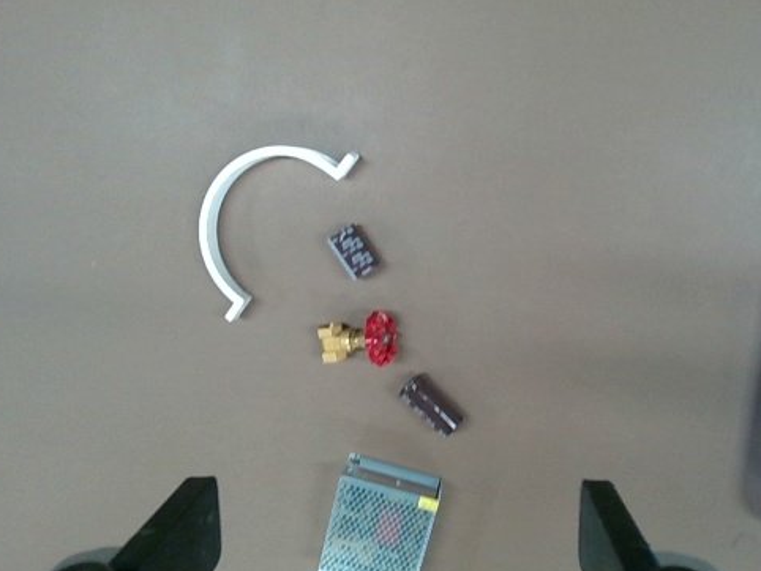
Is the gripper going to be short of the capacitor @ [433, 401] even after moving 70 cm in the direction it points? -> No.
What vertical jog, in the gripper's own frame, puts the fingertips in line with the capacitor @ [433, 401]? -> Down 8.9 cm.
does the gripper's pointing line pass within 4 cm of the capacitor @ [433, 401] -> No.
